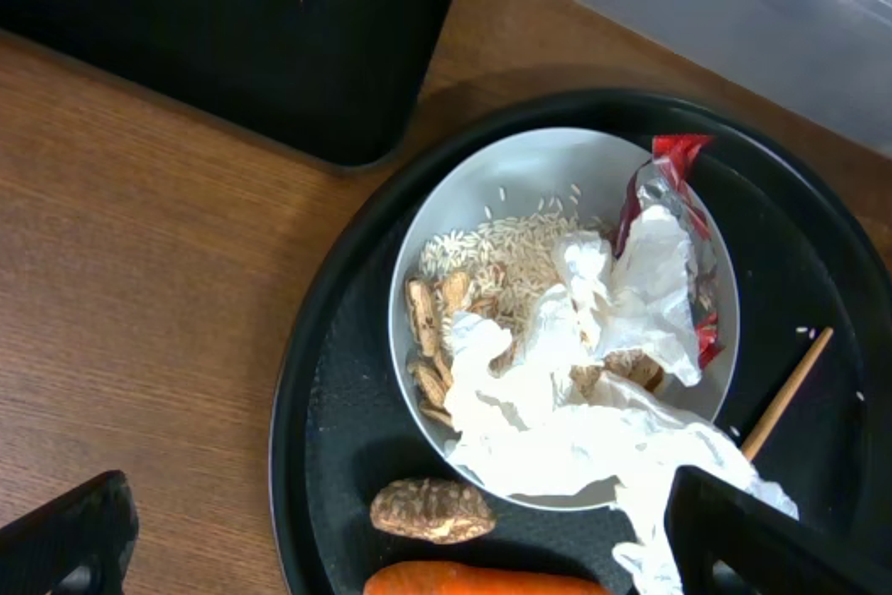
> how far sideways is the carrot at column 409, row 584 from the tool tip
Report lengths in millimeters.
Right 3 mm.
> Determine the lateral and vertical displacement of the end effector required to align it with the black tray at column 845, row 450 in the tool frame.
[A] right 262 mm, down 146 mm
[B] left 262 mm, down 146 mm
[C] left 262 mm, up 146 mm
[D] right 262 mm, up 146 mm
A
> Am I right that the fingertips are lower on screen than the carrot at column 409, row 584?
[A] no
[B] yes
A
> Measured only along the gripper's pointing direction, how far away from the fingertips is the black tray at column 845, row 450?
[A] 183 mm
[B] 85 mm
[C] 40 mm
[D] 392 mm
A
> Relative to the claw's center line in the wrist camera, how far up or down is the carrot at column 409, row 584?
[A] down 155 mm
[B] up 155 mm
A
